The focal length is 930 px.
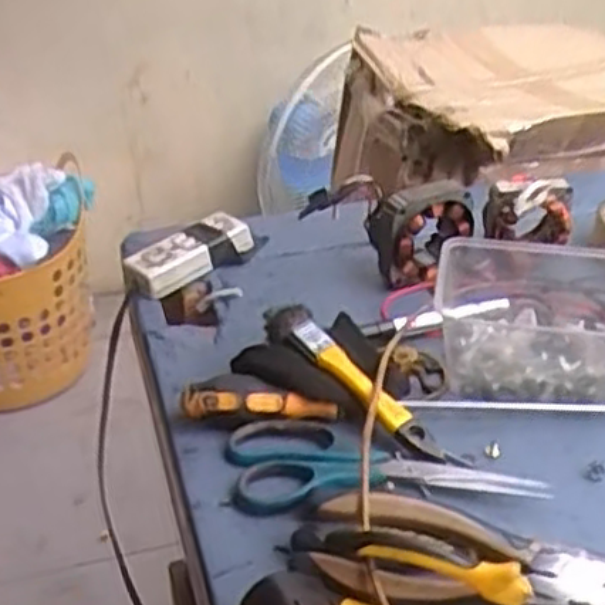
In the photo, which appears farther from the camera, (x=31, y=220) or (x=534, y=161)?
(x=31, y=220)

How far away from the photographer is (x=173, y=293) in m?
0.816

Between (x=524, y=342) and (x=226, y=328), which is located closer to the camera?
(x=524, y=342)

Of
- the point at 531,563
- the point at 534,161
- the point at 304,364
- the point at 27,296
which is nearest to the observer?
the point at 531,563

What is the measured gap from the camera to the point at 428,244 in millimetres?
790

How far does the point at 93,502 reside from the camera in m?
1.513

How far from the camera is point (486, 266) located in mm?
792

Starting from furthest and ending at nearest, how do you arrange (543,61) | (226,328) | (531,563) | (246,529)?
(543,61) → (226,328) → (246,529) → (531,563)

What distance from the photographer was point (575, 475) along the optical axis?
22.85 inches

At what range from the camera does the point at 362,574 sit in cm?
49.4

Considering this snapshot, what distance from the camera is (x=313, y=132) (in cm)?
169.9

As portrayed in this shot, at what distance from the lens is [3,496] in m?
1.643

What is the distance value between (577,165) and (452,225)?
1.147 ft

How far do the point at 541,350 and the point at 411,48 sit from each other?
0.713 m

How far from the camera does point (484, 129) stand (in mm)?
973

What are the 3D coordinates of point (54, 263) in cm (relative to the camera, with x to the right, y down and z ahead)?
(-42.5, -6.6, 163.2)

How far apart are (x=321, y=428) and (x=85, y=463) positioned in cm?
104.9

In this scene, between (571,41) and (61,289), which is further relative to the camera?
(61,289)

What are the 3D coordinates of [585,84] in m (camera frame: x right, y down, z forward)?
(0.358, -0.276, 1.168)

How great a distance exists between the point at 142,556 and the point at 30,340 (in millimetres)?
464

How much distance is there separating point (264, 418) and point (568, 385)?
214mm

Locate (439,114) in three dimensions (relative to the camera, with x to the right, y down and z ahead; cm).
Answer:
(15.1, -20.7, 102.6)

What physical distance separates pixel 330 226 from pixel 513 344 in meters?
0.259
